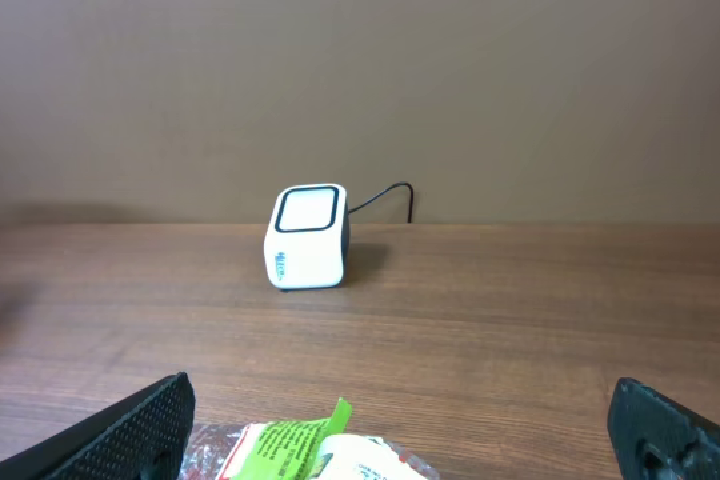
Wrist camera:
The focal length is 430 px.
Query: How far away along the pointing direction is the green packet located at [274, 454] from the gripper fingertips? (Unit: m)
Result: 0.110 metres
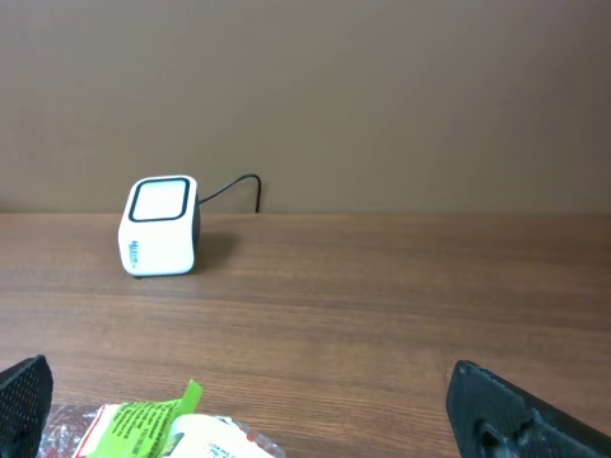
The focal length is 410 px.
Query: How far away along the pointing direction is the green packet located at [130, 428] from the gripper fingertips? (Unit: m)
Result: 0.114 metres
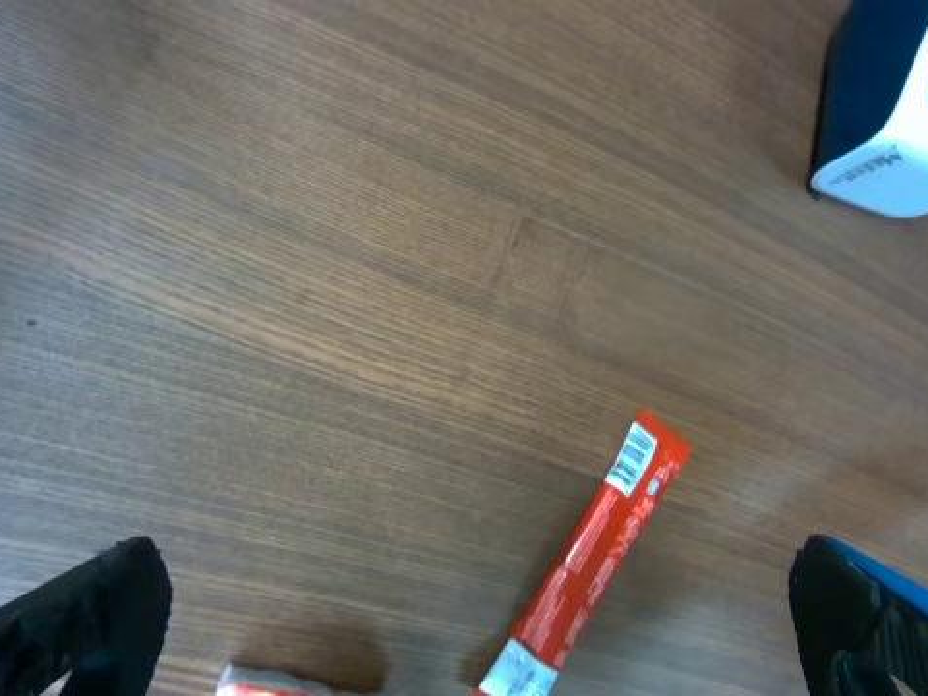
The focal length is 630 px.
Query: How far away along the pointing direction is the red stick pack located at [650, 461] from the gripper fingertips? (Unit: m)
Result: 0.183 metres
